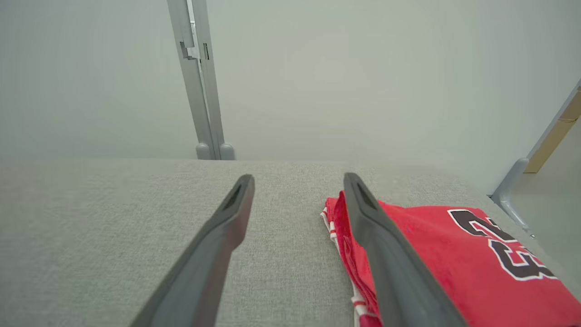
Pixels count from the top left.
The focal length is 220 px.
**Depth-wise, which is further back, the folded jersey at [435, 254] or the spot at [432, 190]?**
The spot at [432, 190].

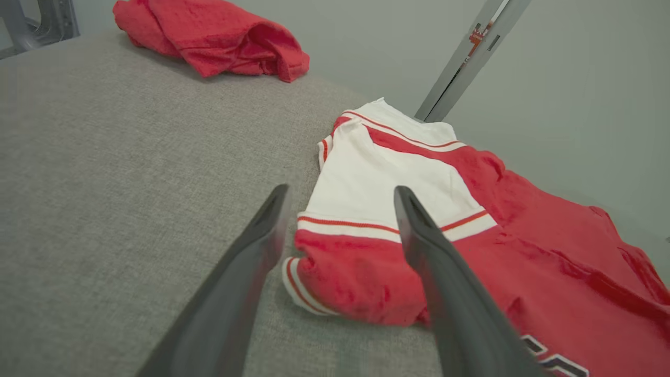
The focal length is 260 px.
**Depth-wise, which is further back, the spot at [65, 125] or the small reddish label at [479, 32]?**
The small reddish label at [479, 32].

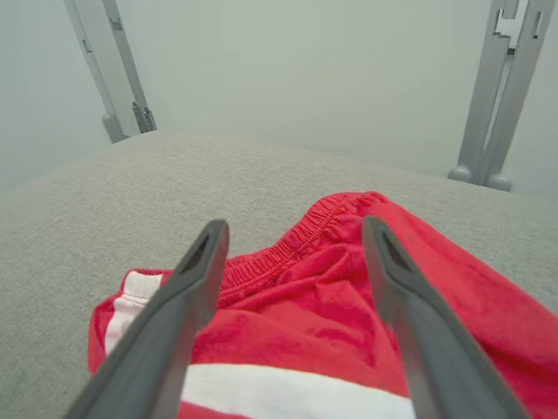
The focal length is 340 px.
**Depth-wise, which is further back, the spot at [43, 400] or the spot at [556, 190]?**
The spot at [556, 190].

